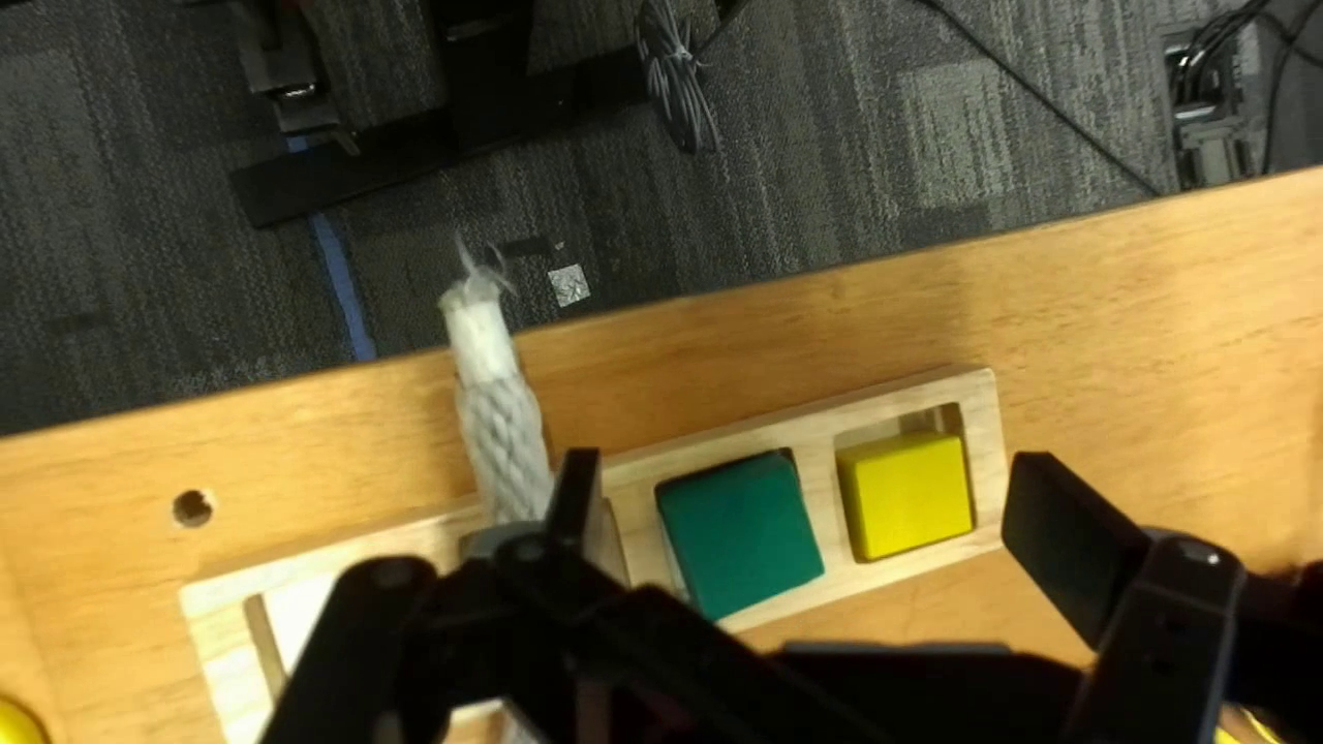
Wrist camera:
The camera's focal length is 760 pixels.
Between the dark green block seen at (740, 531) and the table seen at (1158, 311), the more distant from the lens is the table.
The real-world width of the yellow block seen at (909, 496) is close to 4 centimeters.
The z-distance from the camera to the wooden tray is 21 centimeters.
